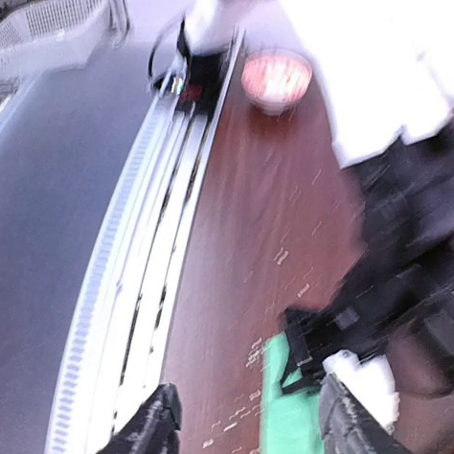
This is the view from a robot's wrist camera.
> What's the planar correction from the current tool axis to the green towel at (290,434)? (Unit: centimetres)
Right by 4.2 cm, down by 20.8 cm.
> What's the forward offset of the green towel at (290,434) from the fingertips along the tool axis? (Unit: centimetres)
About 10.4 cm.
